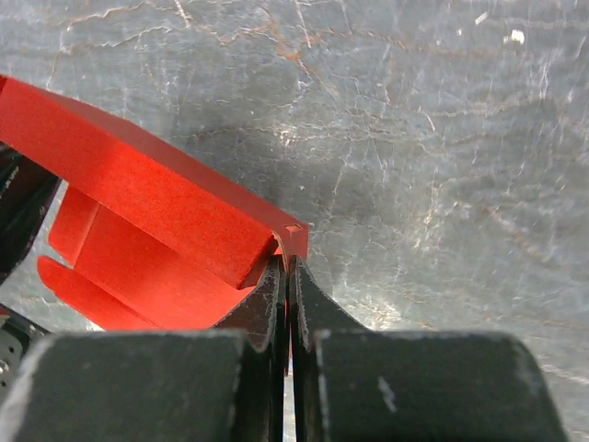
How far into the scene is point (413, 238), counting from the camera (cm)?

~23.8cm.

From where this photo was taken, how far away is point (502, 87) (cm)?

~21.2cm.

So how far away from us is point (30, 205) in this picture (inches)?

~6.5in.

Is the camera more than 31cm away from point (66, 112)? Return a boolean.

False

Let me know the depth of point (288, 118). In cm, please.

~24.5cm.

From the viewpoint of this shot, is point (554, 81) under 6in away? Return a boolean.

False

